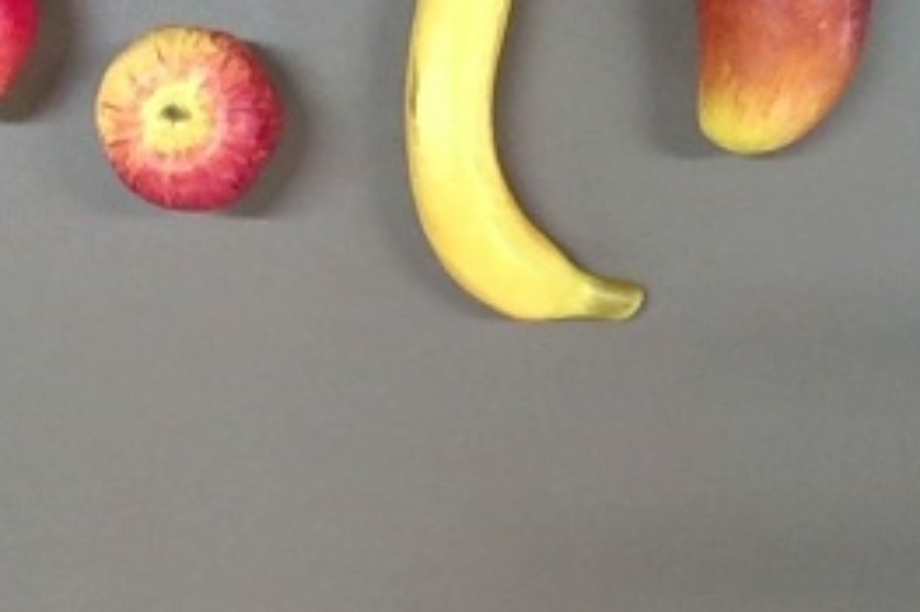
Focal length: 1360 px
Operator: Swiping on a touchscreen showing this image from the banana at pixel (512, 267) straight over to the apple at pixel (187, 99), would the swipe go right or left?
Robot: left
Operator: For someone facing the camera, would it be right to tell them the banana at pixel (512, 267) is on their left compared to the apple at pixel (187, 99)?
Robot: yes
